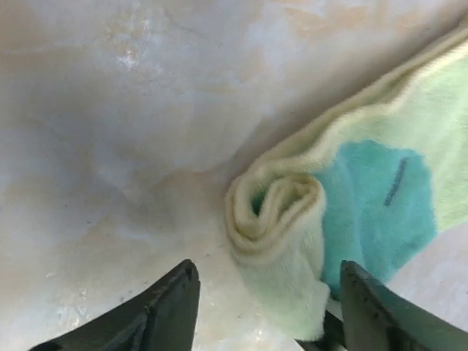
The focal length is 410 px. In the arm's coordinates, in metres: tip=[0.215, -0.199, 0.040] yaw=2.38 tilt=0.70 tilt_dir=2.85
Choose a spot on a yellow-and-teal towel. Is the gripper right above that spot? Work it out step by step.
Yellow-and-teal towel: pixel (402, 163)
Where the gripper would land: (253, 258)
Error right in the image ≈ 0.094 m
Error up in the image ≈ 0.012 m
Image right, in the arm's axes = (cos(yaw), sin(yaw)) = (cos(2.38), sin(2.38)) = (-0.724, 0.690)
Image up, in the arm's axes = (-sin(yaw), cos(yaw)) = (-0.690, -0.724)
Move = error right × image right + error up × image up = 0.094 × (-0.724, 0.690) + 0.012 × (-0.690, -0.724) = (-0.076, 0.056) m
Goal = tip + move = (0.215, -0.199) + (-0.076, 0.056) = (0.139, -0.143) m
Length of the move = √((-0.076)² + 0.056²) = 0.094 m
Lined up (within 0.02 m)? 0.094 ≥ 0.02, so no
